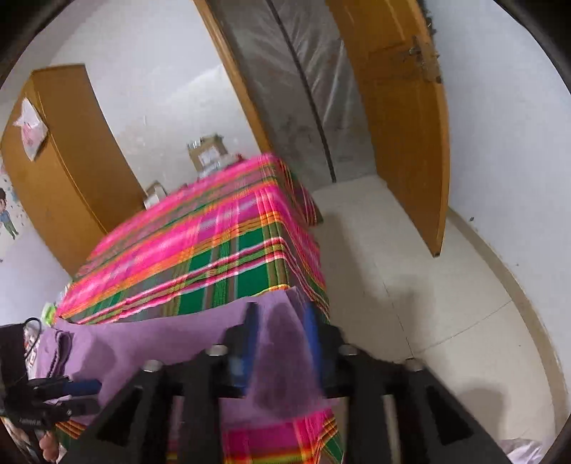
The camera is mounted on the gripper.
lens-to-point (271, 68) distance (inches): 45.9
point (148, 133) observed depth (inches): 45.6
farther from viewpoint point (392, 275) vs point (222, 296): point (392, 275)
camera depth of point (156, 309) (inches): 9.7
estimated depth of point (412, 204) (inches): 42.6
